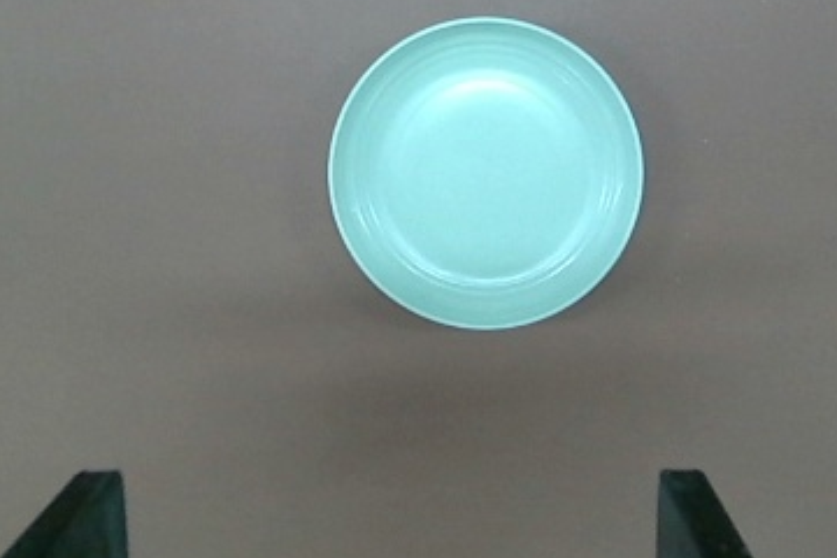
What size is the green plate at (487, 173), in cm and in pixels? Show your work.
Real size ≈ 19.5 cm
Opposite edges: (376, 283), (594, 64)
Size in pixels = √((594 - 376)² + (283 - 64)²) = 309 px
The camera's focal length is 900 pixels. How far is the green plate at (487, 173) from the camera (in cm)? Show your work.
Distance from the camera = focal length · real size / size in pixels = 900 · 19.5 / 309 = 56.8 cm
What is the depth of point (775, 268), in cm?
59.1
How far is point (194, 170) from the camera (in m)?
0.594
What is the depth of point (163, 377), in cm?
60.5
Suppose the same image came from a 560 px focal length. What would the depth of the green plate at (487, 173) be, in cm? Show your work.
Distance from the camera = focal length · real size / size in pixels = 560 · 19.5 / 309 = 35.3 cm
